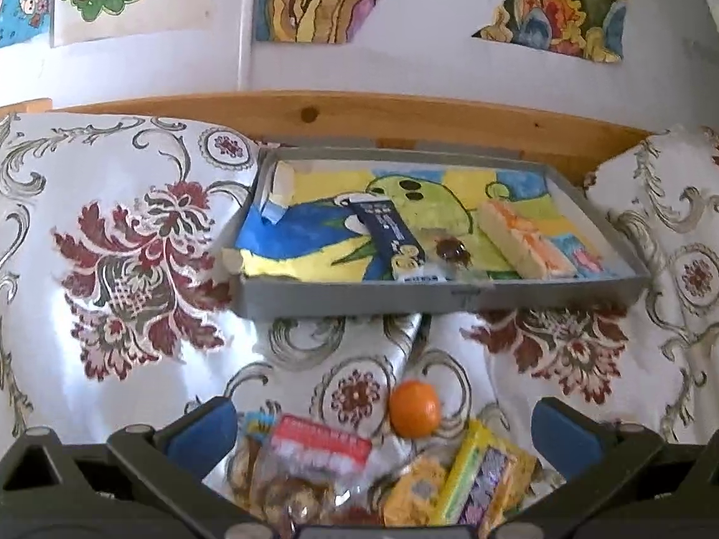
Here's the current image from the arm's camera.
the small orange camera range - 27.3 cm
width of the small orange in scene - 3.2 cm
